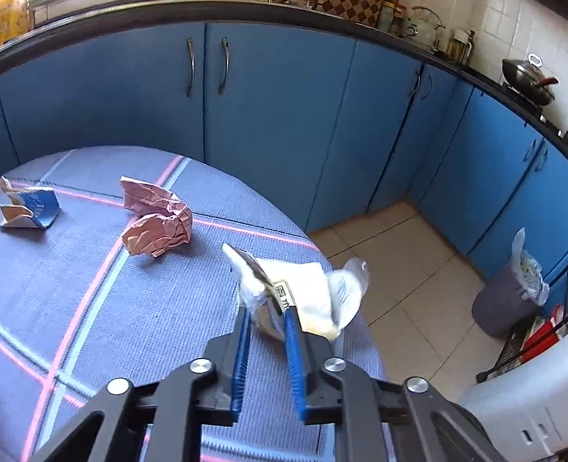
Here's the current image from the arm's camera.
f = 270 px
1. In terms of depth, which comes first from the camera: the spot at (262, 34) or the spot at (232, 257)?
spot at (232, 257)
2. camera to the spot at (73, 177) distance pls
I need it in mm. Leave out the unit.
225
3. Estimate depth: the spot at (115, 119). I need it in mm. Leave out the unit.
373
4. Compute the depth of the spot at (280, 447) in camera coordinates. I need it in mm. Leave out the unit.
109
